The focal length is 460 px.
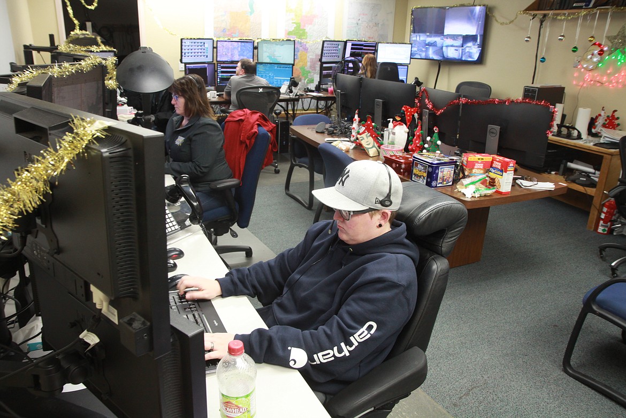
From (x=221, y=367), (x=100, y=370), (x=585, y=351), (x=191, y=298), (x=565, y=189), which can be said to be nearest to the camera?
(x=100, y=370)

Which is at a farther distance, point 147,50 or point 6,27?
point 6,27

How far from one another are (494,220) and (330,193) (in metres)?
3.24

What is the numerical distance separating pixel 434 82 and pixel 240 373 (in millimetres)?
6666

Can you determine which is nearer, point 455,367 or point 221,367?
point 221,367

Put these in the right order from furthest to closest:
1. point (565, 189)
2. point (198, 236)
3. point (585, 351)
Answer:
point (565, 189)
point (585, 351)
point (198, 236)

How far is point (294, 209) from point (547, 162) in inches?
92.9

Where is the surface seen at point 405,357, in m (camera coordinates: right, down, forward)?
(0.26, 0.41, 1.29)

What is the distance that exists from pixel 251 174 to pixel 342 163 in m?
0.59

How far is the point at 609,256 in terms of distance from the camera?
3568mm

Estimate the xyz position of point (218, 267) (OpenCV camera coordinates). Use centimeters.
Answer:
(-35, 22, 171)

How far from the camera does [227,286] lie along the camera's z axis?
1488mm

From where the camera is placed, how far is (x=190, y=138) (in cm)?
289

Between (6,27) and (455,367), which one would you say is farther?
(6,27)

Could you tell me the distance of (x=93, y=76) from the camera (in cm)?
190

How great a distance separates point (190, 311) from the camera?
1373mm

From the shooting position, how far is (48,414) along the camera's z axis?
3.09ft

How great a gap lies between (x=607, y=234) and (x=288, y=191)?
2.93 metres

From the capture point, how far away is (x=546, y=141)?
8.83 feet

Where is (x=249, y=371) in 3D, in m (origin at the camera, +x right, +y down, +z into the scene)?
(-0.15, 0.39, 1.09)

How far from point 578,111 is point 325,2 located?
4.00 metres

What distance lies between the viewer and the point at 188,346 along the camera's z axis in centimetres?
68

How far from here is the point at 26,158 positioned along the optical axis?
0.73m
